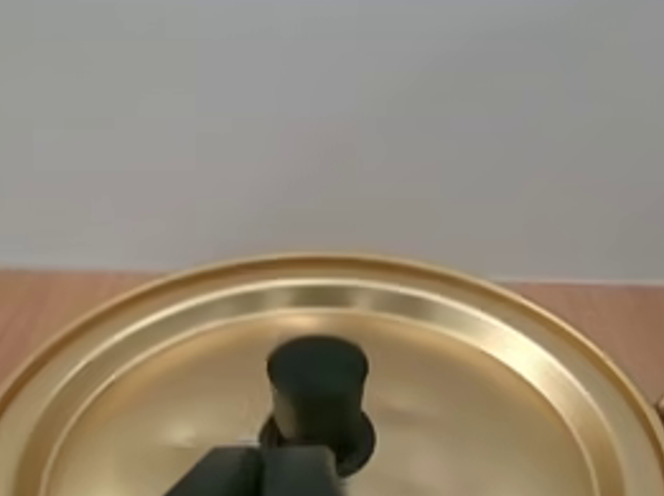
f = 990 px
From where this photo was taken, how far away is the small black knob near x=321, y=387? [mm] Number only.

209

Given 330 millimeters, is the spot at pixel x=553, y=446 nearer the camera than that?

Yep.

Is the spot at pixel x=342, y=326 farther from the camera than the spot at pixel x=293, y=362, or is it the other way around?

spot at pixel x=342, y=326

